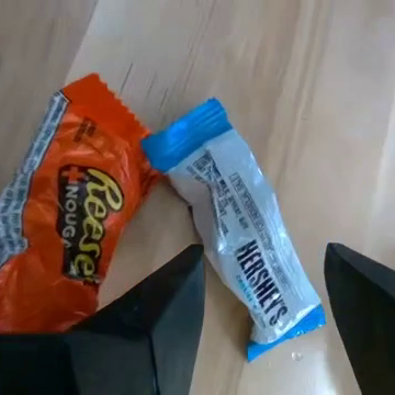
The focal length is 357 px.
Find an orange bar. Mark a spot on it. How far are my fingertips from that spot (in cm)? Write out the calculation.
Where the fingertips would meet: pixel (272, 258), depth ~ 10.9 cm
Orange bar: pixel (60, 242), depth ~ 8.4 cm
Ahead = object depth - fingertip depth = 8.4 - 10.9 = -2.5 cm
Right of the fingertips ~ -5.2 cm
Down from the fingertips ~ -0.8 cm
Straight-line distance = sqrt(ahead**2 + right**2 + down**2) = sqrt((-2.5)**2 + (-5.2)**2 + (-0.8)**2) = 5.8 cm
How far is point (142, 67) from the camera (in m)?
0.117
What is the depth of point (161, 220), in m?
0.118
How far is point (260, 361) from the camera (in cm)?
13.3
